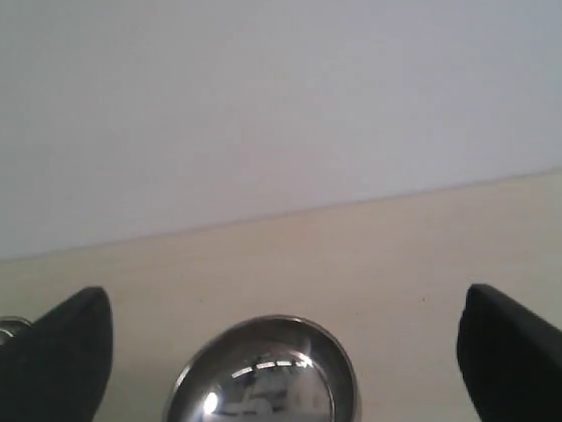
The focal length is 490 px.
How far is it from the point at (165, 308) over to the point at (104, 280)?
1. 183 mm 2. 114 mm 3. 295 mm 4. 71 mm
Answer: 2.
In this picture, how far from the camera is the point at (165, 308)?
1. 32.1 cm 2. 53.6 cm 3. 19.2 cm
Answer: 2.
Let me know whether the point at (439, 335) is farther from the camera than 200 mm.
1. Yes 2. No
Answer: 1.
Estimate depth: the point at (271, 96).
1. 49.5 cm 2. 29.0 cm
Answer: 1.
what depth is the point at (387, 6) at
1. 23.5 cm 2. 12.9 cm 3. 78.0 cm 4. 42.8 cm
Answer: 4.
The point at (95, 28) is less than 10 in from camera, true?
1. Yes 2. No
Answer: 2.
